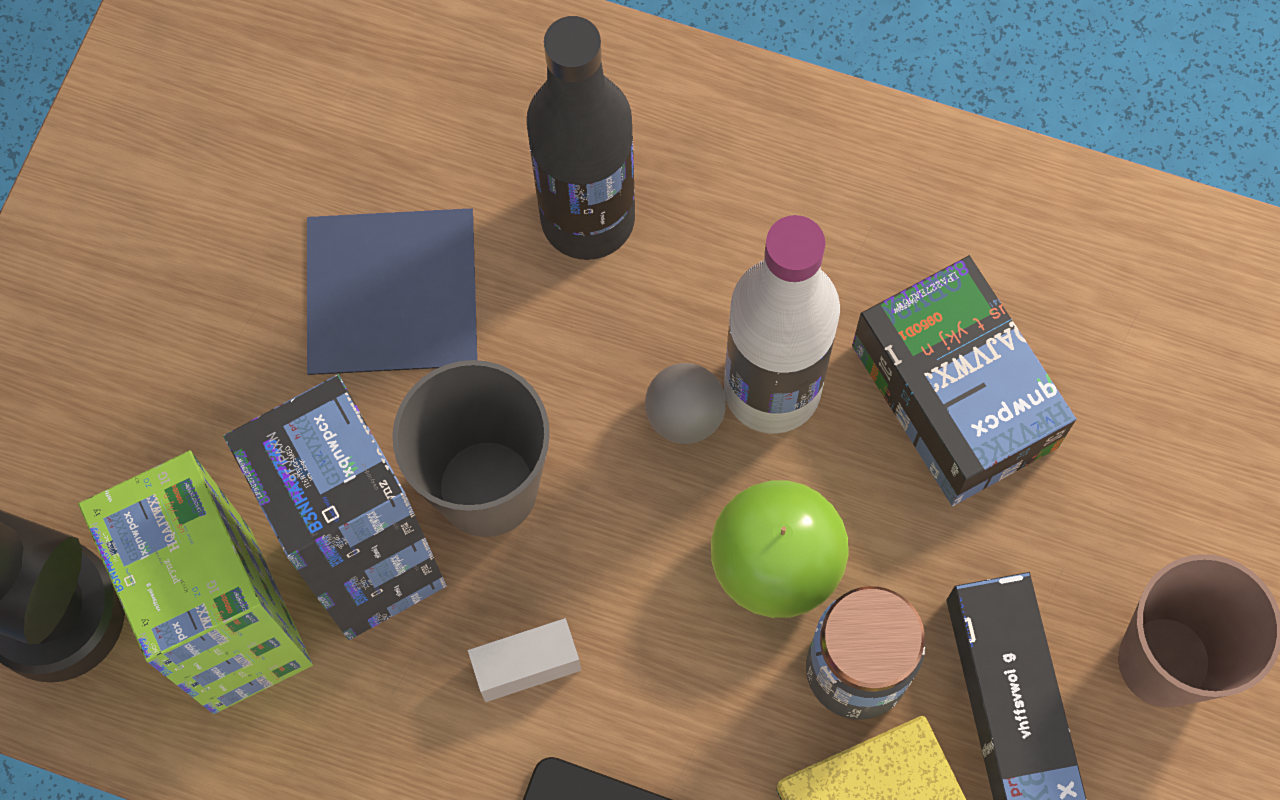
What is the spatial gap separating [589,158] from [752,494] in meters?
0.212

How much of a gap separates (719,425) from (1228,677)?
32.5 cm

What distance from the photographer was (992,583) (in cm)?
117.7

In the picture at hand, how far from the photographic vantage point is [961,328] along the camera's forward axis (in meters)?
1.204

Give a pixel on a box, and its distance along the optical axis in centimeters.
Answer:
[337,507], 102.0 centimeters

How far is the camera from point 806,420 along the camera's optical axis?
1.248 meters

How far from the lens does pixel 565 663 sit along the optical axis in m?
1.170

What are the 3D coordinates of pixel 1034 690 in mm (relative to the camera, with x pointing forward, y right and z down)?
(1158, 223, 164)

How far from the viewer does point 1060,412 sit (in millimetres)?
1187

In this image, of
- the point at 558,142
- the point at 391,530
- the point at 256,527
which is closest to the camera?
the point at 391,530

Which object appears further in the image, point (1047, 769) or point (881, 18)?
point (881, 18)

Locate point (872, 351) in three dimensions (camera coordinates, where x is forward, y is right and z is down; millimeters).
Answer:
(1226, 139, -29)

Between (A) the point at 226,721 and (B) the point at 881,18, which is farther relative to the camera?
(B) the point at 881,18

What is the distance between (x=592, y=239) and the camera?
1254 millimetres

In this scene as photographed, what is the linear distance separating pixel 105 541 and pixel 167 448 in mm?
195

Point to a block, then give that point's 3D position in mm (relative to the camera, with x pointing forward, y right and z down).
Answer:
(525, 660), at (1171, -65, 149)

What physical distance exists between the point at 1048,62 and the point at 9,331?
1.407 metres

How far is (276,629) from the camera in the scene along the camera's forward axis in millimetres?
1102

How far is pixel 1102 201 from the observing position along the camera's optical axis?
1.293 meters
